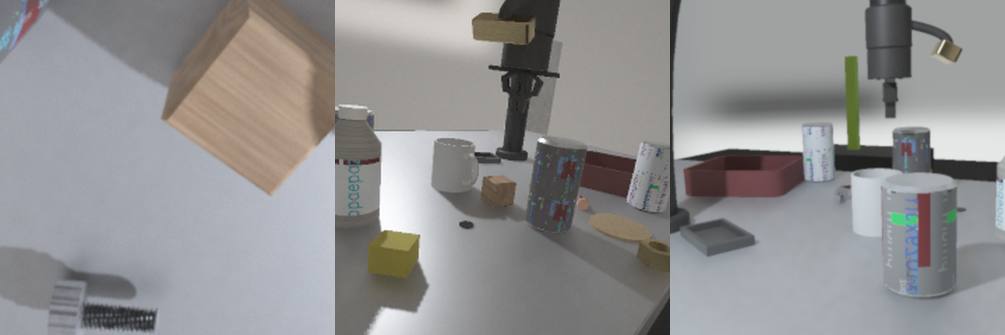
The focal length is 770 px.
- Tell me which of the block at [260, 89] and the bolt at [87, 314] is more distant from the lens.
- the bolt
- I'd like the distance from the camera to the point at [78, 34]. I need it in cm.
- ~24.2cm
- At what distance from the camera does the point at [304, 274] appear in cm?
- ~27.4cm
